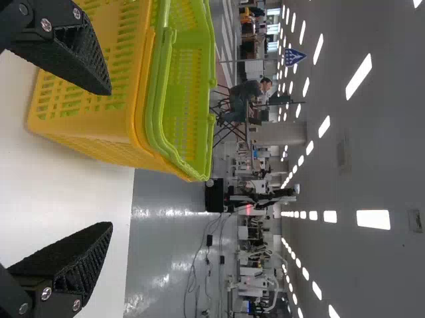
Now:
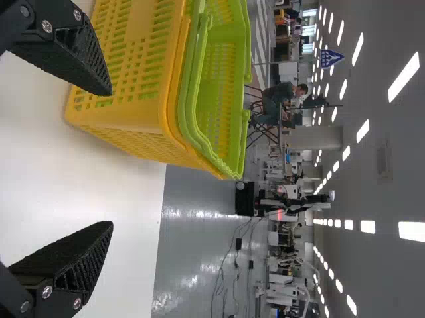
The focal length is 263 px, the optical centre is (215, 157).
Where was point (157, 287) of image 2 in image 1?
[129, 289]
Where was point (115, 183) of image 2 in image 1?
[82, 189]
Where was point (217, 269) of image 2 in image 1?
[189, 266]
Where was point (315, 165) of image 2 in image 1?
[282, 160]
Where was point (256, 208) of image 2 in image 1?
[225, 204]
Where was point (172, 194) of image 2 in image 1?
[140, 194]
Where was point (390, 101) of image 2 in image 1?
[347, 98]
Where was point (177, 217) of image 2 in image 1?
[147, 217]
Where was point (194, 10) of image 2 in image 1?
[159, 23]
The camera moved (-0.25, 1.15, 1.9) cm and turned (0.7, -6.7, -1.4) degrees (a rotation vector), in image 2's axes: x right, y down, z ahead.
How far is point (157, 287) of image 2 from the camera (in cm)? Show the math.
Match in image 1: (129, 289)
Lens distortion: small
Without the rotation = (129, 289) rotated by (-0.7, 6.7, 1.4) degrees = (158, 287)
Disparity in x = 158 - 157 = 1 px, too small to triangulate
Depth: about 202.3 cm
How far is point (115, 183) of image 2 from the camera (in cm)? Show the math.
Match in image 1: (82, 189)
Lens distortion: small
Without the rotation = (82, 189) rotated by (-0.7, 6.7, 1.4) degrees = (118, 188)
Disparity in y = 188 - 183 = 5 px, too small to triangulate
Depth: about 47.3 cm
